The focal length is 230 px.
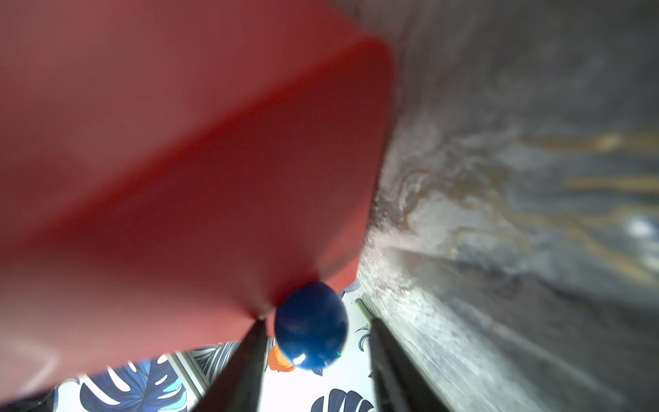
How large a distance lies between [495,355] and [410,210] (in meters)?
0.048

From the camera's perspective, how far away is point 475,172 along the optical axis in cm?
4.0

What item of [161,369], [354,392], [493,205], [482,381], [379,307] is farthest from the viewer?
[354,392]

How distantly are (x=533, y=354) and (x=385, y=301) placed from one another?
0.406ft

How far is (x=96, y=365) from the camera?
65mm

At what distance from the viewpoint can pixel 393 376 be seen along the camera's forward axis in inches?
2.86

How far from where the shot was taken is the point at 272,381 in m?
0.555

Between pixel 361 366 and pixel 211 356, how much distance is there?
14.50 inches

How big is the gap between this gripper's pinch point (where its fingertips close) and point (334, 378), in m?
0.606

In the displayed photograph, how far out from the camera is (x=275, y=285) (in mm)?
82

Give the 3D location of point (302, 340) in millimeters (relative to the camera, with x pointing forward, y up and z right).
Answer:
(81, -46, -6)

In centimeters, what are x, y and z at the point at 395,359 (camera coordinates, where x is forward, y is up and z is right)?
(7.7, -5.0, 2.6)

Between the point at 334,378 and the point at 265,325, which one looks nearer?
the point at 265,325

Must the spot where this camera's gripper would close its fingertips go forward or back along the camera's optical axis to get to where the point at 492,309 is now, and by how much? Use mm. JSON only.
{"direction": "back", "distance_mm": 38}

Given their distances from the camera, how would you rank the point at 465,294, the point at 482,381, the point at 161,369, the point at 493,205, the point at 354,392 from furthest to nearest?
the point at 354,392
the point at 161,369
the point at 482,381
the point at 465,294
the point at 493,205

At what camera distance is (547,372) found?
0.169ft

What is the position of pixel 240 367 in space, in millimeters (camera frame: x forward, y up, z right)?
(68, -46, -23)

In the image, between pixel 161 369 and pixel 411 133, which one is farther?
pixel 161 369

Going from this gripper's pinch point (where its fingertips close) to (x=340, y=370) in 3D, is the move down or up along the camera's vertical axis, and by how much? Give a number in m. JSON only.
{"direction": "down", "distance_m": 0.349}

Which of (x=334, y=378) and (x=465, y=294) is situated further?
(x=334, y=378)

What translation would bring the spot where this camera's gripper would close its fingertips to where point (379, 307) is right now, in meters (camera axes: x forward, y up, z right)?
(0.121, -0.043, 0.055)

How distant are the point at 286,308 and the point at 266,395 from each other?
0.618 metres

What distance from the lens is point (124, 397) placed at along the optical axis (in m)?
0.513

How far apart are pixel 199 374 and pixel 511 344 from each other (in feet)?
2.137

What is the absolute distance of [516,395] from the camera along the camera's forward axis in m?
0.070

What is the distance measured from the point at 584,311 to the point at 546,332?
13 millimetres

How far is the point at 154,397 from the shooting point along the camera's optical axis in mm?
519
